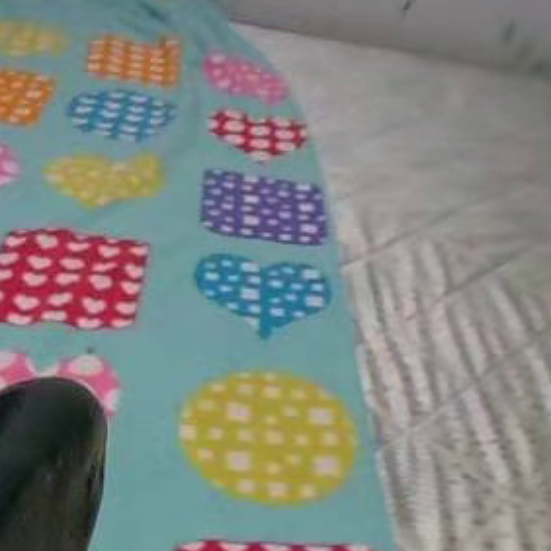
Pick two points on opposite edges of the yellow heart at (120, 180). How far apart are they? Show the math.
Real span ≈ 11.2 cm
Edges: (49, 182), (163, 179)
Span in the image = √((163 - 49)² + (182 - 179)²) = 114 px
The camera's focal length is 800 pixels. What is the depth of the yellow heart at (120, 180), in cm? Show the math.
Depth = focal length · real span / span in the image = 800 · 11.2 / 114 = 78.6 cm
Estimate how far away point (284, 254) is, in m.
0.756
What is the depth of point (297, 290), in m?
0.715
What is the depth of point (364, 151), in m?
0.971
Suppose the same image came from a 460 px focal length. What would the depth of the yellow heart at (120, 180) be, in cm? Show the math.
Depth = focal length · real span / span in the image = 460 · 11.2 / 114 = 45.2 cm
